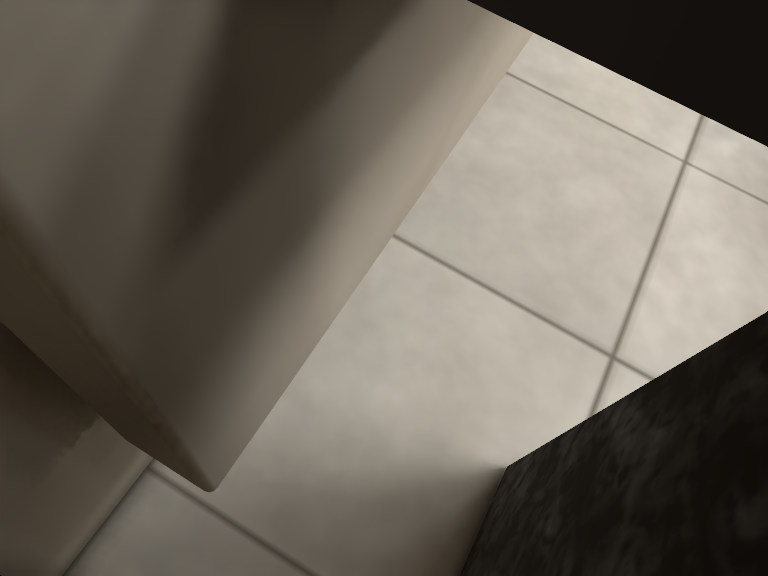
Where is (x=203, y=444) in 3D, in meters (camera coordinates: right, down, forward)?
(-0.158, 0.137, 0.497)

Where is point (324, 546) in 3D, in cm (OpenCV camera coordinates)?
(-9.1, 39.4, 86.5)

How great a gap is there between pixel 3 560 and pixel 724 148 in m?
1.638

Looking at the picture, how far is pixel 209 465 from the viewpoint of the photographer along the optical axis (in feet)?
1.820

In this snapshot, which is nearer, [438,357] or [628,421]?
[628,421]

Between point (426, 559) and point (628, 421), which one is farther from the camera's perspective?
point (426, 559)

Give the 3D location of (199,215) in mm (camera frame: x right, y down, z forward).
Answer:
(-91, -36, 279)

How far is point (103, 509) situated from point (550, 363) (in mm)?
779

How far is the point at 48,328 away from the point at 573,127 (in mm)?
1329

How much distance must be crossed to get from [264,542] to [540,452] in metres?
0.433

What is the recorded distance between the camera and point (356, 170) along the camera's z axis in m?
0.488

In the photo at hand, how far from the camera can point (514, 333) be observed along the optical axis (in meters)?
1.087

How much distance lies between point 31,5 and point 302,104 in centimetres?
18.5

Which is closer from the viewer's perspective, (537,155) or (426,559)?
(426,559)

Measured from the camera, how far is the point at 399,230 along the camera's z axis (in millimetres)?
1162

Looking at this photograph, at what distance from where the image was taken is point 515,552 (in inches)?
27.07

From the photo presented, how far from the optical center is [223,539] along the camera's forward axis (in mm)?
849

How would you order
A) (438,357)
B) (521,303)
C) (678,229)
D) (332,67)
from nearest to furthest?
(332,67), (438,357), (521,303), (678,229)

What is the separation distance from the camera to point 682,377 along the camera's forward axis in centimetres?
51.5

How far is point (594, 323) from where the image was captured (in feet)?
3.688

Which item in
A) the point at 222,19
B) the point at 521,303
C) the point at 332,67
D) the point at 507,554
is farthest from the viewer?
the point at 521,303

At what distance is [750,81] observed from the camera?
17.9 centimetres

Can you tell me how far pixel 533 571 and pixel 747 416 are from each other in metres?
0.314
